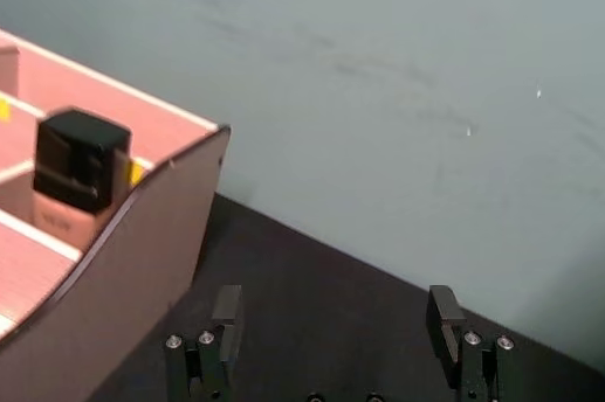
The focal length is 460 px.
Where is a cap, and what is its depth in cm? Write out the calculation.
Location: (81, 147)
Edge pixels: (62, 201), (95, 116)
Span in pixels = √((95 − 62)² + (201 − 116)²) = 91 px
Actual span ≈ 4.5 cm
Distance from the camera = focal length × actual span ÷ span in pixels = 460 × 4.5 ÷ 91 = 22.7 cm
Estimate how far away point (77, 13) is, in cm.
47.3
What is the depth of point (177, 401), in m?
0.119
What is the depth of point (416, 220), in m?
0.435
